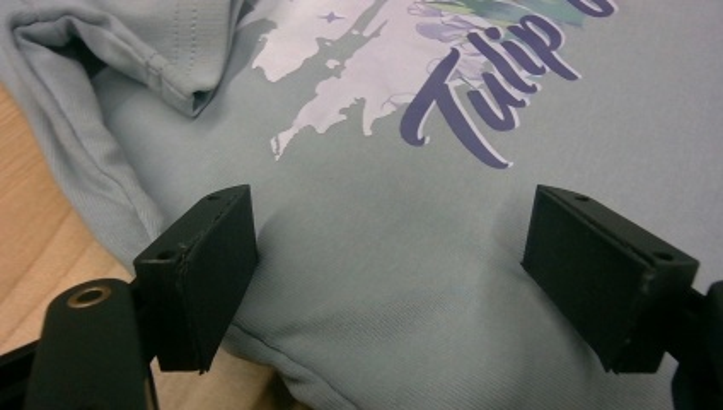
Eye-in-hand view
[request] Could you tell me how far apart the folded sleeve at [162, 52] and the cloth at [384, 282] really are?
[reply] 13.6 cm
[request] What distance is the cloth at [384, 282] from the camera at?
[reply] 11.0 cm
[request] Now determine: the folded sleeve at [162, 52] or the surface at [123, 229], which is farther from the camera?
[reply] the folded sleeve at [162, 52]
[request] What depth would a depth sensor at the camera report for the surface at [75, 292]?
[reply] 6.5 cm
